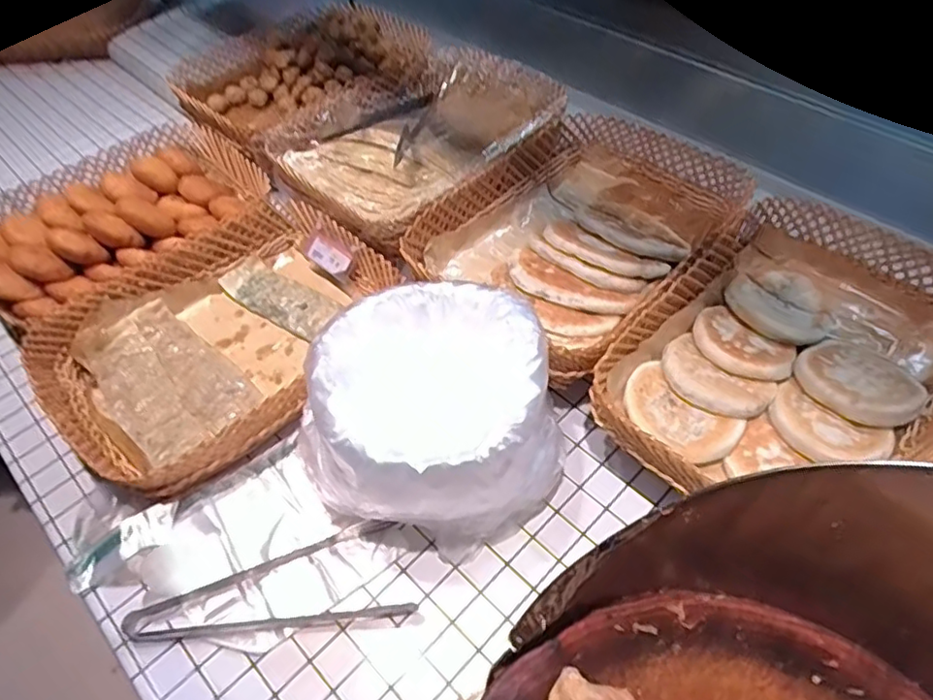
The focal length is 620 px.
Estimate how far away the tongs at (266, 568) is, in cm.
61.8
